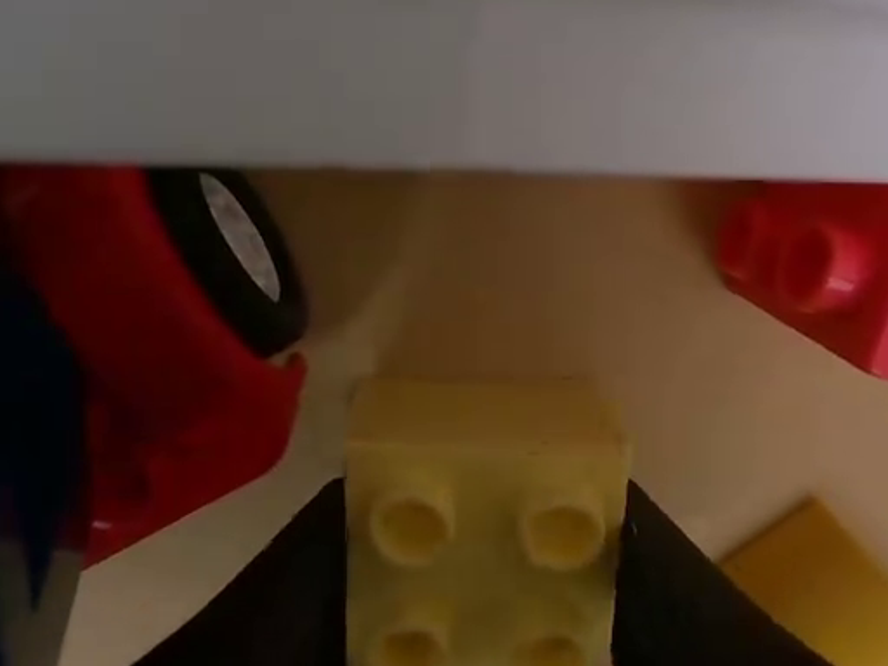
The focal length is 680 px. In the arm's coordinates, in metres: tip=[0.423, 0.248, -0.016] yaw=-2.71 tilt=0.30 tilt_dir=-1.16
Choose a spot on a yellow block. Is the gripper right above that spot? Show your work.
Yellow block: pixel (488, 514)
Where the gripper would land: (476, 515)
Error right in the picture ≈ 0.002 m
Error up in the picture ≈ 0.008 m
Picture right, in the arm's axes = (cos(yaw), sin(yaw)) = (cos(-2.71), sin(-2.71)) = (-0.908, -0.418)
Picture up, in the arm's axes = (-sin(yaw), cos(yaw)) = (0.418, -0.908)
Move = error right · picture right + error up · picture up = 0.002 · (-0.908, -0.418) + 0.008 · (0.418, -0.908) = (0.002, -0.008) m
Goal = tip + move = (0.423, 0.248) + (0.002, -0.008) = (0.425, 0.240) m
Length of the move = √(0.002² + (-0.008)²) = 0.008 m
Lined up (within 0.02 m)? 0.008 < 0.02, so yes
